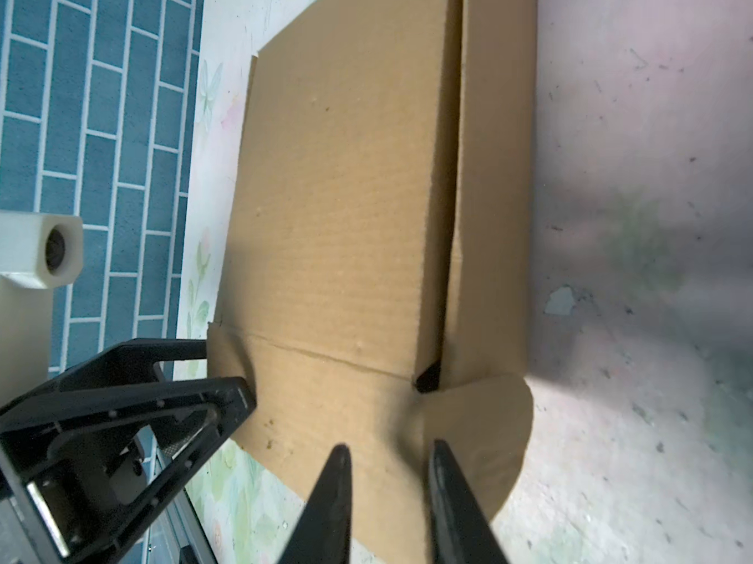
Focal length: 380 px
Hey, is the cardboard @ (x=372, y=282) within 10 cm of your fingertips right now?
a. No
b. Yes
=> b. Yes
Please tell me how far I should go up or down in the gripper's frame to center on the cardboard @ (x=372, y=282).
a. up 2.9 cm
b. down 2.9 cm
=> a. up 2.9 cm
